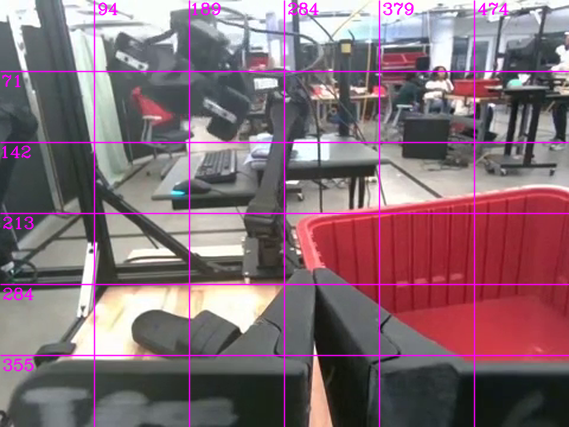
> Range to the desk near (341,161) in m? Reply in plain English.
The distance between the lens and the desk near (341,161) is 1.39 m.
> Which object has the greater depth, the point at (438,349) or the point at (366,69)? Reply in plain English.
Comparing the point at (438,349) with the point at (366,69), the object at greater depth is the point at (366,69).
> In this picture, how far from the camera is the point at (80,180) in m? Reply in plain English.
In camera coordinates, the point at (80,180) has a depth of 0.75 m.
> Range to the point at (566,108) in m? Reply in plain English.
From where the picture was taken, the point at (566,108) is about 4.60 m away.
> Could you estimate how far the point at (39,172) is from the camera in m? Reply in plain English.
The camera is separated from the point at (39,172) by 3.49 m.
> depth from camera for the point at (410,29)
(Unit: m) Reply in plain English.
The range from the camera to the point at (410,29) is 5.23 m.
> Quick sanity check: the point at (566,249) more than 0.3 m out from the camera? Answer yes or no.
yes
